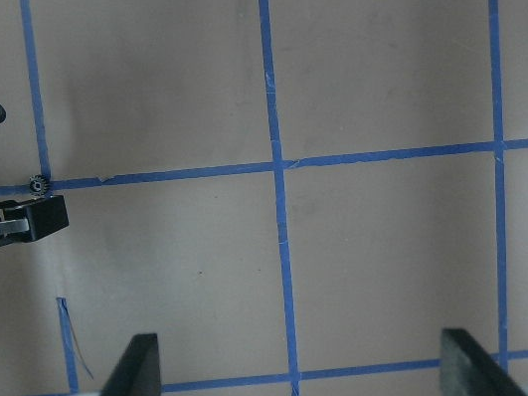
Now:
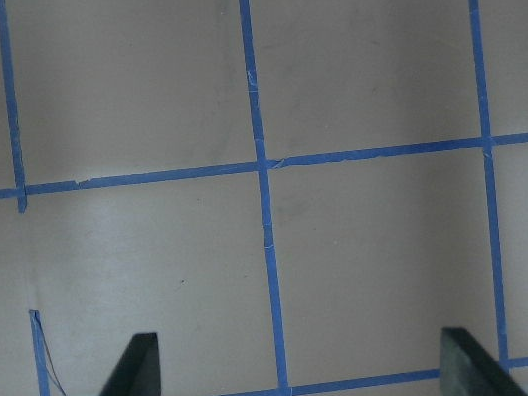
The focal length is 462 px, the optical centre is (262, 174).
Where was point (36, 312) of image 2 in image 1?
[63, 300]
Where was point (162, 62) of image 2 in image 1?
[182, 63]
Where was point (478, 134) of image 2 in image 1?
[491, 138]
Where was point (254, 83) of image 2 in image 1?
[271, 84]
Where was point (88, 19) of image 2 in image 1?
[110, 19]
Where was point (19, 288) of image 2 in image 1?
[47, 276]
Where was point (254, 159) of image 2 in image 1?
[270, 159]
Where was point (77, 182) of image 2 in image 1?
[100, 179]
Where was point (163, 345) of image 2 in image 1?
[182, 332]
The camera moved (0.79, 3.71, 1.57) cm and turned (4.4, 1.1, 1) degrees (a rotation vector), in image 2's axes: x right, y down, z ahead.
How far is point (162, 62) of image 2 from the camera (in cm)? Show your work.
Match in image 1: (182, 63)
Lens distortion: small
With the camera's turn undone = (182, 63) rotated by (-4.4, -1.1, -1) degrees = (173, 101)
Shift in y = 101 - 62 = 39 px
Pixels from centre = 101 - 174 = -73 px
Depth = (focal length * move down - pixels from centre * move ahead) / shift = (462 * 3.71 - (-73) * 1.57) / 39 = (1714.02 - (-114.61)) / 39 = 1828.63 / 39 = 46.9 cm
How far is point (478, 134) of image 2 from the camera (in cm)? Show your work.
Match in image 1: (491, 138)
Lens distortion: small
With the camera's turn undone = (491, 138) rotated by (-4.4, -1.1, -1) degrees = (479, 170)
Shift in y = 170 - 134 = 36 px
Pixels from centre = 170 - 174 = -4 px
Depth = (focal length * move down - pixels from centre * move ahead) / shift = (462 * 3.71 - (-4) * 1.57) / 36 = (1714.02 - (-6.28)) / 36 = 1720.3 / 36 = 47.8 cm
